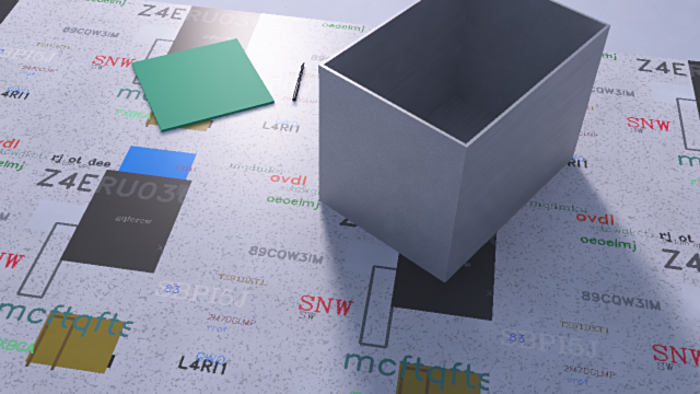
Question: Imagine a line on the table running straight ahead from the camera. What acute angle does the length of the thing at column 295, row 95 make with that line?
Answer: 6°

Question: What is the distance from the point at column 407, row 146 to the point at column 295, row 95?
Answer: 228 mm

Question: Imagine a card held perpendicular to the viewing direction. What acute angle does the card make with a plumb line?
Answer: 45°

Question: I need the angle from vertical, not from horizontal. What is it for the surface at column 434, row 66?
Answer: 0°

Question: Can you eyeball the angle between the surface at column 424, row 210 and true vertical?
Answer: 0°

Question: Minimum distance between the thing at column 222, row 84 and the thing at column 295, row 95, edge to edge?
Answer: 16 mm

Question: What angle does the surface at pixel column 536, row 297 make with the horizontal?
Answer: 0°

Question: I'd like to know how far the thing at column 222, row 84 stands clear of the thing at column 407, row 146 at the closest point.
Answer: 114 mm

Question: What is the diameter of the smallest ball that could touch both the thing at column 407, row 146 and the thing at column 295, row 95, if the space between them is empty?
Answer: 101 mm

